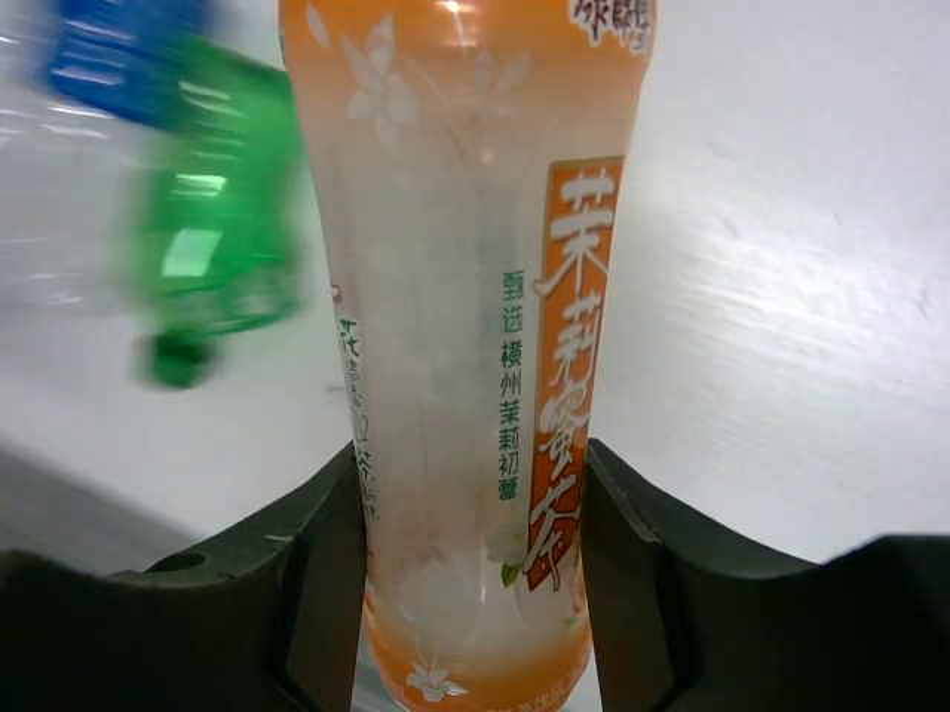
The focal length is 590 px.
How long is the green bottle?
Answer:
122 mm, roughly.
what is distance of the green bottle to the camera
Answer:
That's 248 mm.
